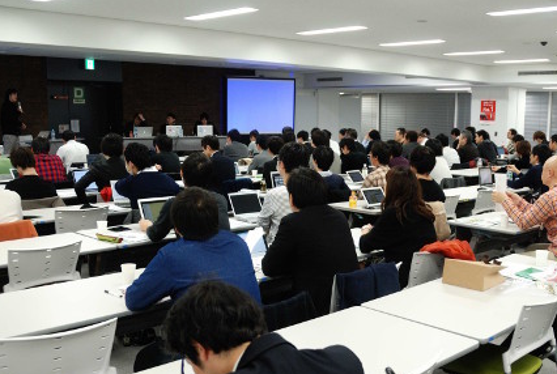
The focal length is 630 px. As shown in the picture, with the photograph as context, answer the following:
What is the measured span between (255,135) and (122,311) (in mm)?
9541

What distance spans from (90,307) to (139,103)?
42.0ft

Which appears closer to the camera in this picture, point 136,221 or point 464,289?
point 464,289

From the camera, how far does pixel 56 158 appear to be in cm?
811

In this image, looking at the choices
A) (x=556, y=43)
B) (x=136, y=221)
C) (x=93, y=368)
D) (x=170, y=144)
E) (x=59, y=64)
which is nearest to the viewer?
(x=93, y=368)

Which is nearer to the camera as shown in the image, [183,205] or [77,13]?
[183,205]

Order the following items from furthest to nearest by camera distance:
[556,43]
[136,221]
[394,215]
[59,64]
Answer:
[59,64] > [556,43] > [136,221] > [394,215]

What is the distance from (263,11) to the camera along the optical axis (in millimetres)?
8650

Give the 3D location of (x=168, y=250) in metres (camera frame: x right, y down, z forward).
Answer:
(-0.51, 0.30, 2.95)

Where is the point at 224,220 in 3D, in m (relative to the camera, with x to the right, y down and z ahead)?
(-0.38, 0.23, 4.42)

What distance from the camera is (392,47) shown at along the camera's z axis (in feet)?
42.8

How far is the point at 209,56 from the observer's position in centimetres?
1104

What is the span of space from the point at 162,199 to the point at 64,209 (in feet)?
3.17

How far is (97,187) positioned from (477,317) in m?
5.13

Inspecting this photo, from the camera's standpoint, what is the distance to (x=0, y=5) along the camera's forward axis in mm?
8716

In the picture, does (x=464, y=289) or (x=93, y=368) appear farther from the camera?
(x=464, y=289)

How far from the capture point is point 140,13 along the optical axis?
30.3 feet

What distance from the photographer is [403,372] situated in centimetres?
237

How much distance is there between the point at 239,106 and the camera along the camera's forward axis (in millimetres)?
16681

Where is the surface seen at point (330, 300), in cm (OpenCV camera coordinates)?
(29, 64, 355)

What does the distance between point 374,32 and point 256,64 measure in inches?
143

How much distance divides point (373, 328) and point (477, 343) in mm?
465

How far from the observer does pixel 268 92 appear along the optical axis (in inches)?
675
